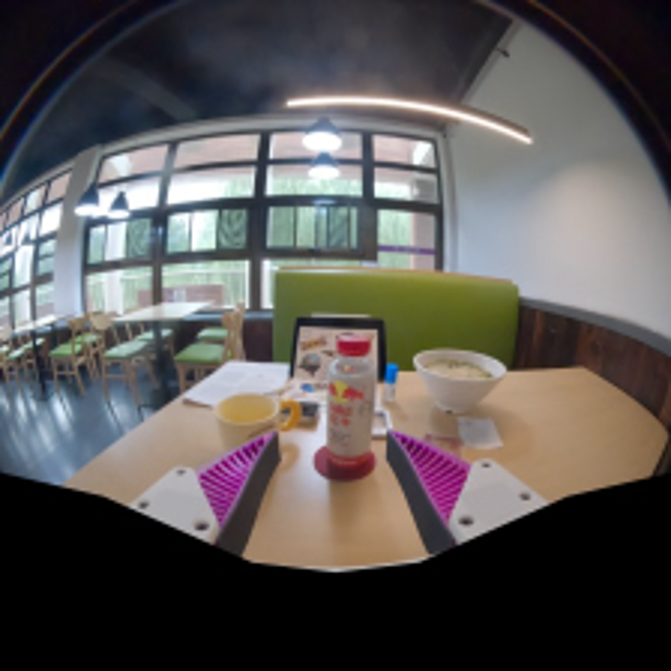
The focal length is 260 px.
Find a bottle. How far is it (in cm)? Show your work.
Pixel: (351, 381)
Opposite edges: (326, 406), (371, 408)
Apparent size = sqrt((371 - 326)^2 + (408 - 406)^2) = 45 px
Physical size ≈ 5.4 cm
Depth = focal length * physical size / apparent size = 260 * 5.4 / 45 = 31.2 cm
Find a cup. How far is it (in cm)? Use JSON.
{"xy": [256, 408], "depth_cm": 36.2}
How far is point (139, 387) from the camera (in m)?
2.013
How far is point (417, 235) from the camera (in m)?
2.926
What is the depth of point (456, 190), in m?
2.407
